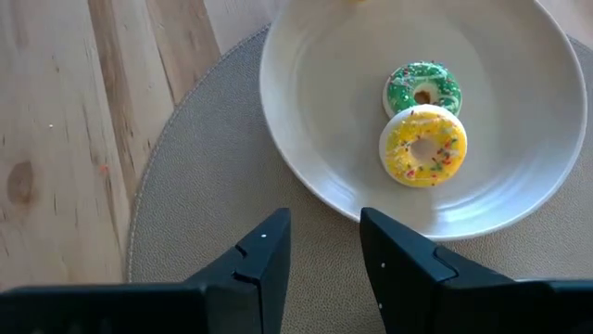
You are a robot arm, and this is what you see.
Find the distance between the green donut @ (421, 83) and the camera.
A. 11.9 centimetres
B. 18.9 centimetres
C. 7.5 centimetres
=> B.
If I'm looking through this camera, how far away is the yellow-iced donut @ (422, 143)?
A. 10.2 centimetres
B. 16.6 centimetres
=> B.
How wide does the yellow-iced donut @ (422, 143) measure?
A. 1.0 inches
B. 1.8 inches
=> B.
